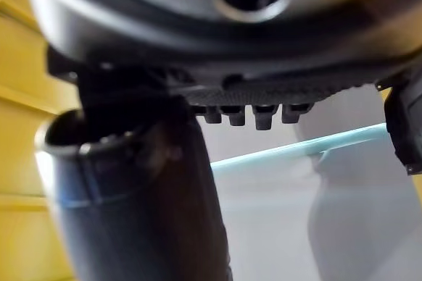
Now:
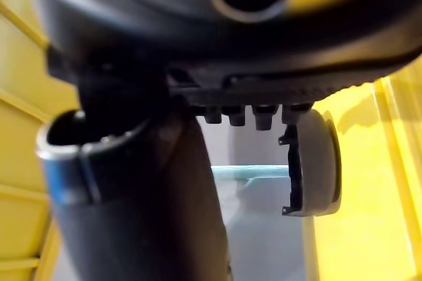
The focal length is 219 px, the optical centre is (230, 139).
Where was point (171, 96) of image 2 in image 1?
on the gripper
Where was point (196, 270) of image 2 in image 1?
on the gripper
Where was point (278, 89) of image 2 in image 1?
on the gripper
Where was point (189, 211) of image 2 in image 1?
on the gripper
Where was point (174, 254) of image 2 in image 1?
on the gripper
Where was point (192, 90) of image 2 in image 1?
on the gripper
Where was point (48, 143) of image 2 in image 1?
on the gripper
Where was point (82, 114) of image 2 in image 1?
on the gripper
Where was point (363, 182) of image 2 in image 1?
out of view
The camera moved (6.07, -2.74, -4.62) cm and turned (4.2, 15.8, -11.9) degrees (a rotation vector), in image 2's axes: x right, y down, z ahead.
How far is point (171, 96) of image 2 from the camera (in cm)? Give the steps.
In image 1: it moves with the camera, so can't triangulate
Depth ~ 6.2 cm
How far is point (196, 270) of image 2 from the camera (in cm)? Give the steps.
In image 1: it moves with the camera, so can't triangulate
Depth ~ 6.7 cm
